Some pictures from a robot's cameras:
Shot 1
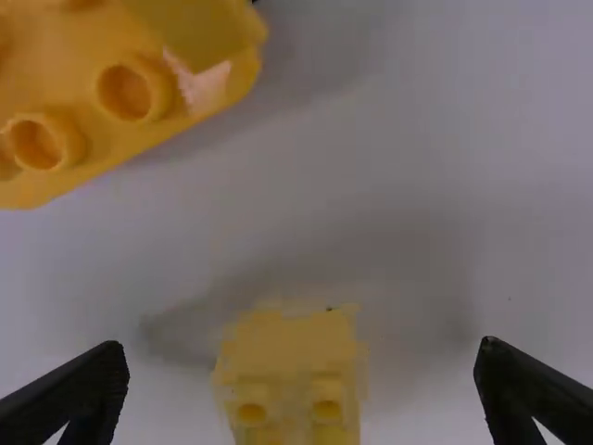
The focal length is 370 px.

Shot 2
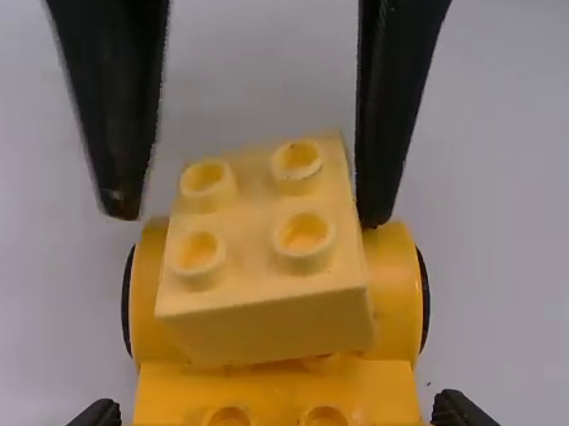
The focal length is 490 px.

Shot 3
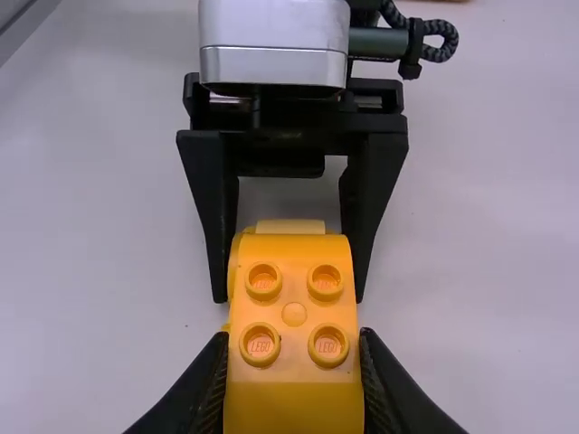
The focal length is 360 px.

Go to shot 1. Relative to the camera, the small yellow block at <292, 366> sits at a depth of 3 in.
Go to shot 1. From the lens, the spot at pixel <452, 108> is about 3 in away.
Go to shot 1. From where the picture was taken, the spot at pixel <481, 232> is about 3 in away.
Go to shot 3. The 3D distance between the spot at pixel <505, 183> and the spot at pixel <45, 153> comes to 12 in.
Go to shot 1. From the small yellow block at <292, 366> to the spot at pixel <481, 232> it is 2 in.
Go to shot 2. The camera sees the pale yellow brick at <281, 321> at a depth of 3 in.
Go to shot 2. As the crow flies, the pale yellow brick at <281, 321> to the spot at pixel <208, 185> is 1 in.
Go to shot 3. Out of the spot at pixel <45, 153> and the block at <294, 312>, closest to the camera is the block at <294, 312>.
